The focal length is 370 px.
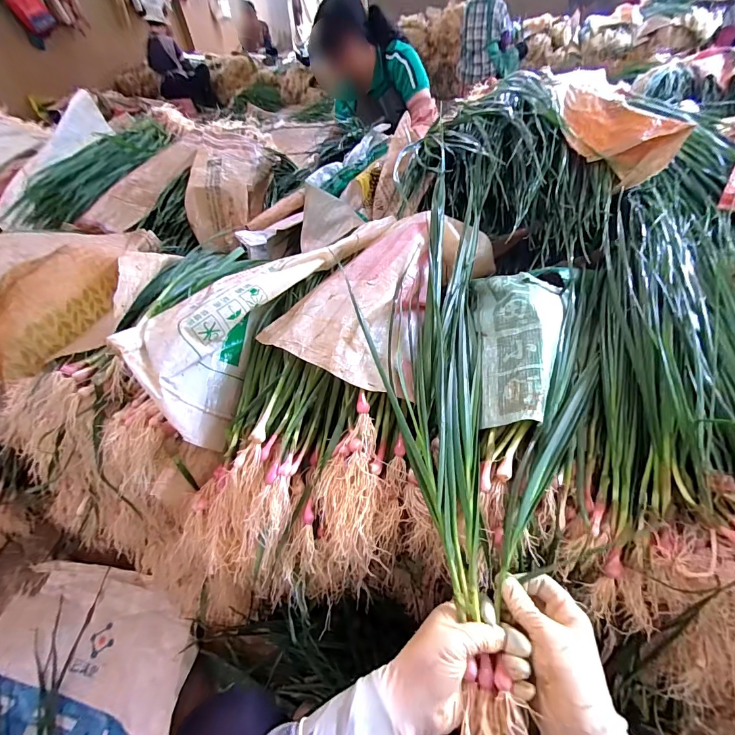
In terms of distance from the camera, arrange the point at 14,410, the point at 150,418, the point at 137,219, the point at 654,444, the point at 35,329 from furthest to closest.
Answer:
the point at 137,219, the point at 35,329, the point at 14,410, the point at 150,418, the point at 654,444

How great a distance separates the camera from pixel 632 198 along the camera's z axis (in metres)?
0.610

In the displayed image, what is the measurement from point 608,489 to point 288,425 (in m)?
0.393

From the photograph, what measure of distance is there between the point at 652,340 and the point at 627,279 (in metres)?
0.100

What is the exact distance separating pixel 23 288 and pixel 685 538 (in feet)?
3.238

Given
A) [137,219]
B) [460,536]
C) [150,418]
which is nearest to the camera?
[460,536]

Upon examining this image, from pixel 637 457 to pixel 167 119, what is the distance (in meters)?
1.773

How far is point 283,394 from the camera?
489mm

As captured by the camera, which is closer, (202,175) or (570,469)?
(570,469)

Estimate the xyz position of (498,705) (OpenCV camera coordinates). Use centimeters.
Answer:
(10.4, 26.8, 29.4)

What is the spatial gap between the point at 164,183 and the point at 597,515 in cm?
132.2

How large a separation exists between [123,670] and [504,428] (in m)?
0.851

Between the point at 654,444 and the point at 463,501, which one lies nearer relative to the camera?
the point at 463,501

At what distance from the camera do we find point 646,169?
59.3cm

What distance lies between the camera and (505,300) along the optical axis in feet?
1.691

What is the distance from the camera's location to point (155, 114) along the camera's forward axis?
1408 mm

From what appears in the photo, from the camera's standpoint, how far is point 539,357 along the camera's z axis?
17.63 inches

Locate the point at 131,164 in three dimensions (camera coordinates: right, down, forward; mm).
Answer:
(-788, -676, 1234)

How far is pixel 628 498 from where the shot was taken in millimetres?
431

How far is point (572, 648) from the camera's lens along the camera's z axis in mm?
301

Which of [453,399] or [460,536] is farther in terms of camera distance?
[453,399]

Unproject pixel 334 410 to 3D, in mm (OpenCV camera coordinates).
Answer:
(-44, 57, 486)

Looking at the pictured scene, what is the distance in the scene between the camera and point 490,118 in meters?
0.799
